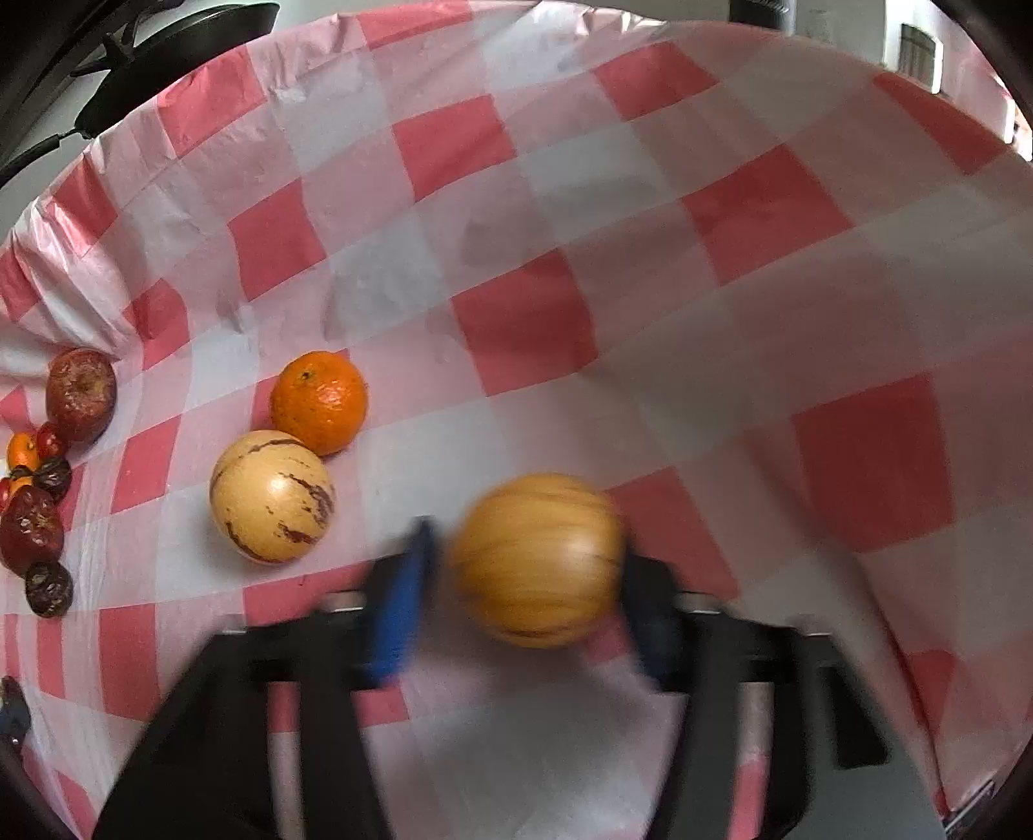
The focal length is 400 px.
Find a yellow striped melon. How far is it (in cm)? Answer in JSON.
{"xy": [539, 559], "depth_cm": 8.4}
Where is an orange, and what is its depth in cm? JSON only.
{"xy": [319, 401], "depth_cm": 13.0}
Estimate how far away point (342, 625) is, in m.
0.069
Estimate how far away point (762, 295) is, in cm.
11.4
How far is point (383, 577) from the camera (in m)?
0.086
